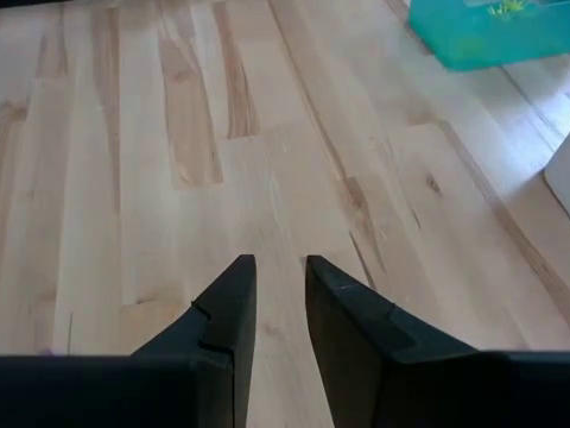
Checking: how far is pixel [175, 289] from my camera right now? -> 26.9 centimetres
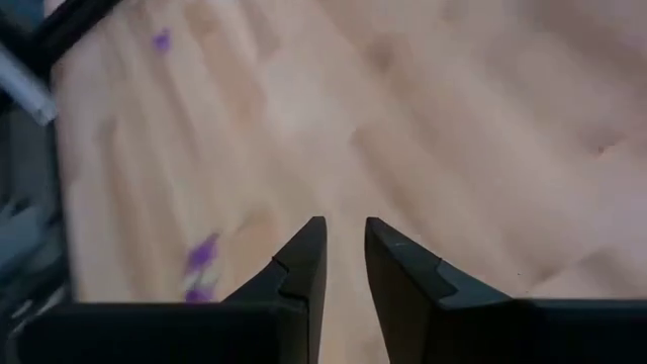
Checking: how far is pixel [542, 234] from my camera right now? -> 19.5 centimetres
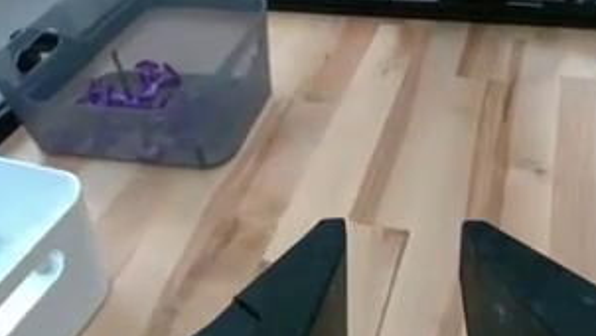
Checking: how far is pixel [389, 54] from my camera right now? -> 58.0 centimetres
